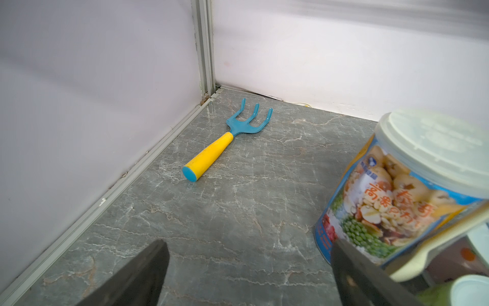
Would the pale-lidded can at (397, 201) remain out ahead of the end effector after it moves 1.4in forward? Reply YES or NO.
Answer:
NO
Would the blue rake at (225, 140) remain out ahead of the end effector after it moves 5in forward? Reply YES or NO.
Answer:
YES
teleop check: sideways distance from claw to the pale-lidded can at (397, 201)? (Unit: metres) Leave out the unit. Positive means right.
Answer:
0.095
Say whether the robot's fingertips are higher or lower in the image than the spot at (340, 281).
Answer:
higher
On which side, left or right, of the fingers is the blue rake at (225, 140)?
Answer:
left
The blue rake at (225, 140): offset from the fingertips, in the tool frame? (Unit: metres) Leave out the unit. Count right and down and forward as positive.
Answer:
[-0.036, 0.027, 0.201]
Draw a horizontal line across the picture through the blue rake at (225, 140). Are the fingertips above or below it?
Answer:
below
